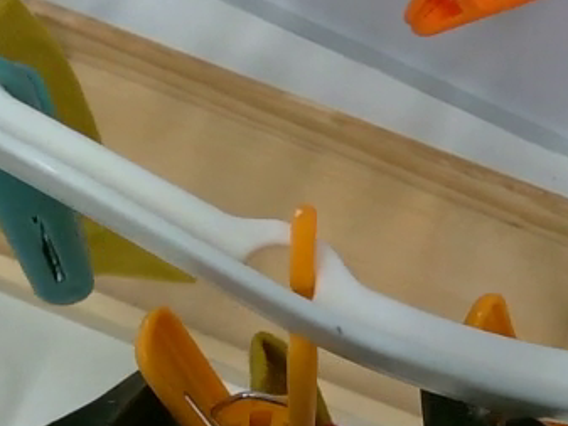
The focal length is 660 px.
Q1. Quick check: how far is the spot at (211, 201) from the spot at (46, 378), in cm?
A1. 19.3 cm

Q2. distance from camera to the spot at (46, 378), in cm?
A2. 49.7 cm

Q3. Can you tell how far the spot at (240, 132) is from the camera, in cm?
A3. 60.2 cm

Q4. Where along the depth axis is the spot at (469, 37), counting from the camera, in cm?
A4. 61.3 cm

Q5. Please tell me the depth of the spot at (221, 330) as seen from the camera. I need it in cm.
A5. 51.9 cm

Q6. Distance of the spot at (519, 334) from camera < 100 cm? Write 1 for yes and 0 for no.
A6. 1

